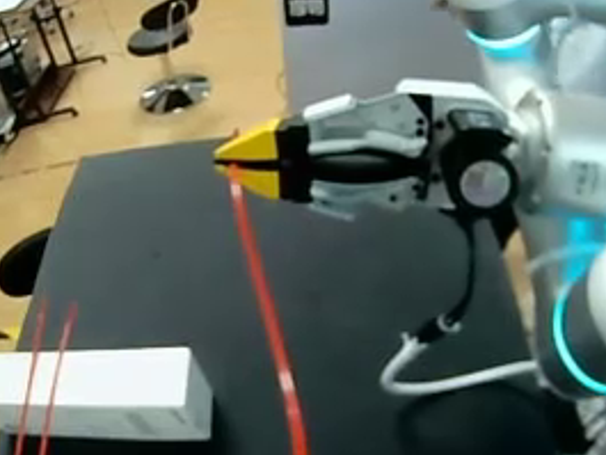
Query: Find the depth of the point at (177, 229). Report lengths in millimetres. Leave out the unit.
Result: 712
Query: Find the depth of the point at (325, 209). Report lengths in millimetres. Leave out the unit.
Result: 316
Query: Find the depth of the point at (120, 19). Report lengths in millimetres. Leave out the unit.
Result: 3313
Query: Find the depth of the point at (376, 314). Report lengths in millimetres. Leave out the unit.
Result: 597
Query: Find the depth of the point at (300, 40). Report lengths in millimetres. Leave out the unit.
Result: 1708
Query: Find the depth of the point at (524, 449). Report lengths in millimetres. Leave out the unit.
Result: 466
